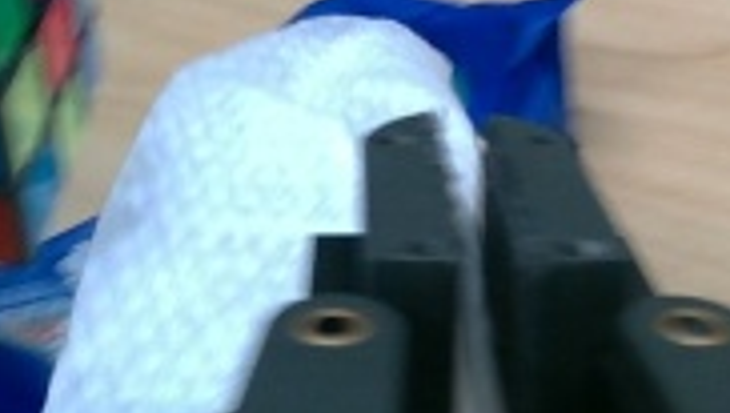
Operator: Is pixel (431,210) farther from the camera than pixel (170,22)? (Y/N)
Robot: N
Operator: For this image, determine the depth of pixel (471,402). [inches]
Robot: It's roughly 3.5 inches from the lens.
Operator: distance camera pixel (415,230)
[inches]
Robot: The camera is 3.2 inches from pixel (415,230).
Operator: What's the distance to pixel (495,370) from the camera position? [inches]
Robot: 3.4 inches.
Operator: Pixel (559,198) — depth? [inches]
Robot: The depth is 3.4 inches.
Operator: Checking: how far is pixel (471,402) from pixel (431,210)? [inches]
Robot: Around 0.8 inches.
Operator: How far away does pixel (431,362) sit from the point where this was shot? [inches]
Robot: Roughly 3.2 inches.
